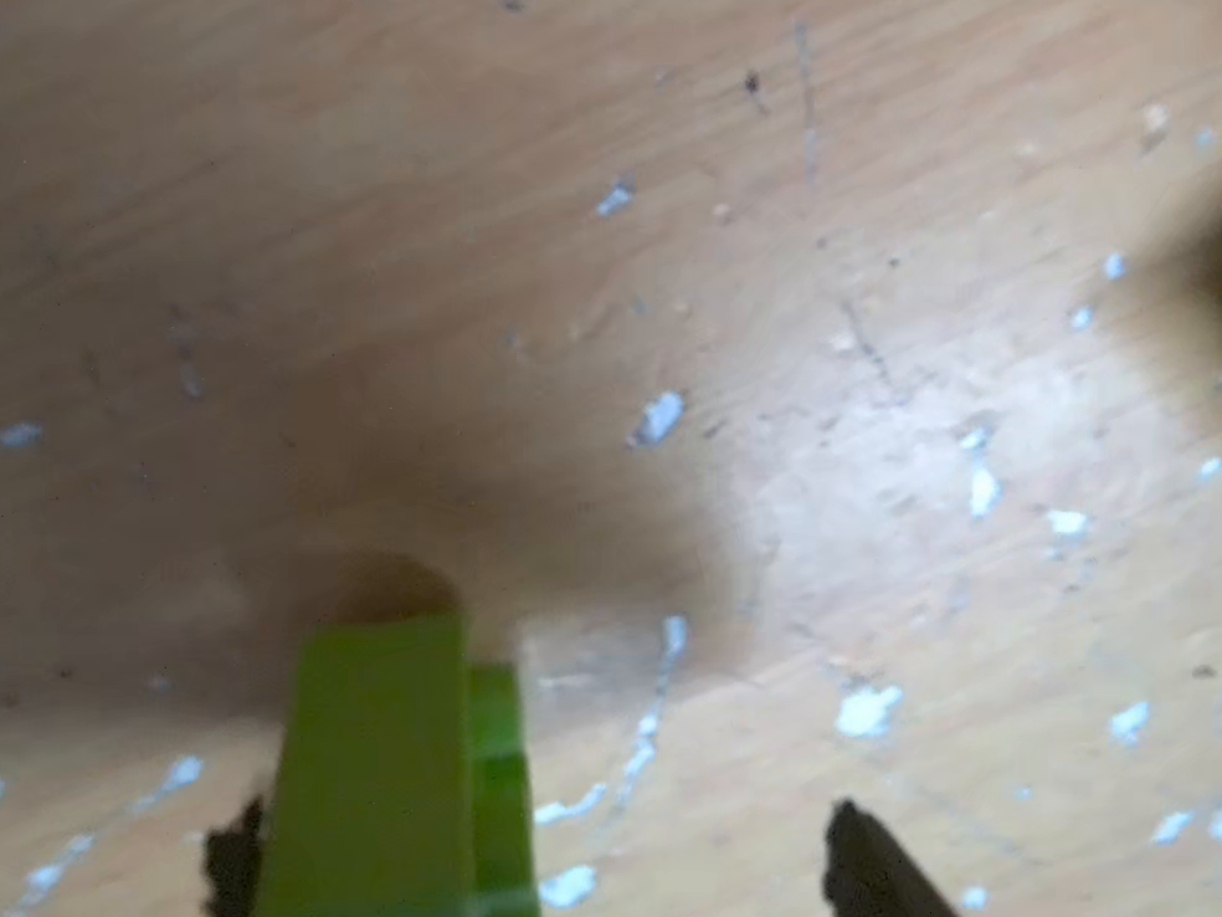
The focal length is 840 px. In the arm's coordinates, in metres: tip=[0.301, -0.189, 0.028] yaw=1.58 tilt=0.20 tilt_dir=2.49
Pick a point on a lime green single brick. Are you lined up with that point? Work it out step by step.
Lime green single brick: at (375, 856)
Where the gripper would land: (548, 735)
Gap right in the image ≈ -0.019 m
Gap up in the image ≈ 0.017 m, ignoring height (the point only appears below the landing spot because of the viewpoint)
Image right, in the arm's axes = (cos(yaw), sin(yaw)) = (cos(1.58), sin(1.58)) = (-0.009, 1.000)
Image up, in the arm's axes = (-sin(yaw), cos(yaw)) = (-1.000, -0.009)
Move = gap right · image right + gap up · image up = -0.019 · (-0.009, 1.000) + 0.017 · (-1.000, -0.009) = (-0.017, -0.019) m
New position = tip + move = (0.301, -0.189) + (-0.017, -0.019) = (0.284, -0.208) m
Length of the move = √((-0.017)² + (-0.019)²) = 0.025 m
Lined up (within 0.02 m)? 0.025 ≥ 0.02, so no
